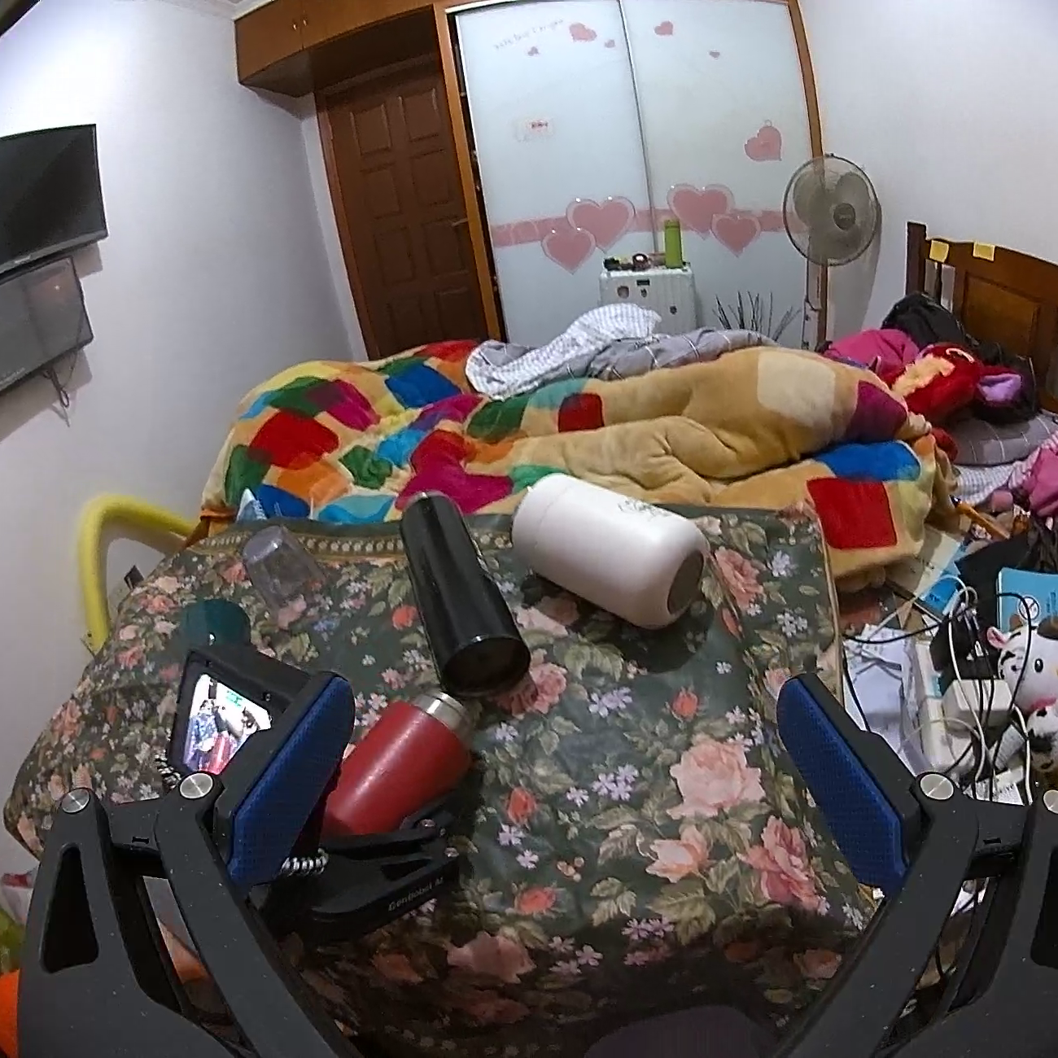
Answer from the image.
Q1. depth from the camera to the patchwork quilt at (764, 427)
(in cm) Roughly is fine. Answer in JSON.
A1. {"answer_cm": 63}

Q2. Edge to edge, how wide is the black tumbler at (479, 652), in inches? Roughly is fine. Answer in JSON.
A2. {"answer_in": 2}

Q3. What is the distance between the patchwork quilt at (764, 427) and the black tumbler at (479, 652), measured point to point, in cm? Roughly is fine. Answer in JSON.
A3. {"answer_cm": 51}

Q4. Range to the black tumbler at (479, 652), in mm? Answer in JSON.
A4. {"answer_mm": 305}

